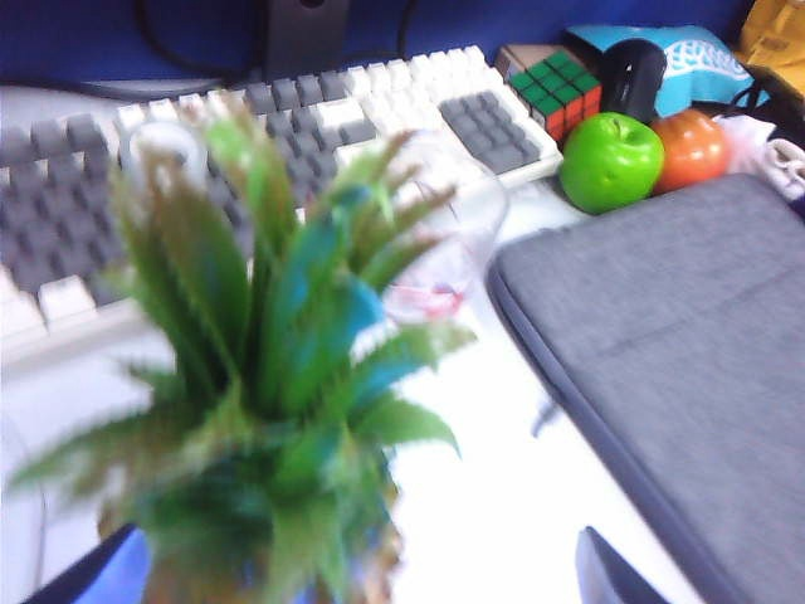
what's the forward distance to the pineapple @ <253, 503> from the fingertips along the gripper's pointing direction approximately 3.5 centimetres
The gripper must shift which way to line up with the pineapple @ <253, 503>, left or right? left
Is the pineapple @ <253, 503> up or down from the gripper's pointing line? down
